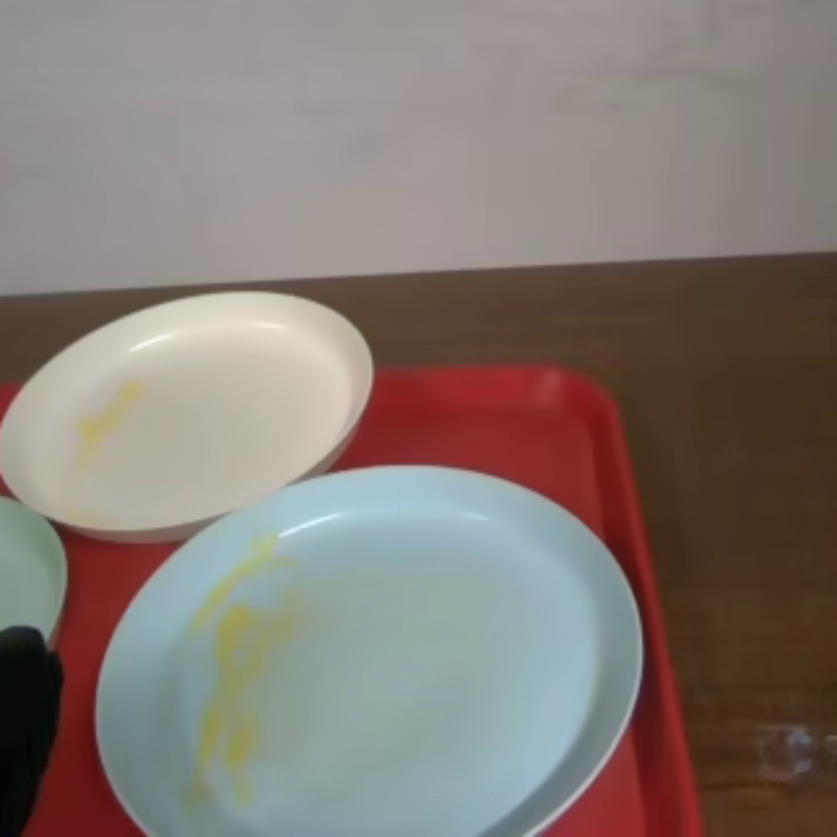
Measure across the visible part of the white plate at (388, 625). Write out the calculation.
Physical size ≈ 18.6 cm
Edge pixels: (107, 652), (640, 652)
Apparent size = 640 - 107 = 533 px
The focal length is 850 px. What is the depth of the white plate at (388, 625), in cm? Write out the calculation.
Distance = focal length × physical size / apparent size = 850 × 18.6 / 533 = 29.7 cm
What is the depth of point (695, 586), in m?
0.33
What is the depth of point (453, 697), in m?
0.29
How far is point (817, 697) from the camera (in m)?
0.28
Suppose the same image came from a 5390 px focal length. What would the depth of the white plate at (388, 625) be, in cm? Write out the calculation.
Distance = focal length × physical size / apparent size = 5390 × 18.6 / 533 = 188.1 cm
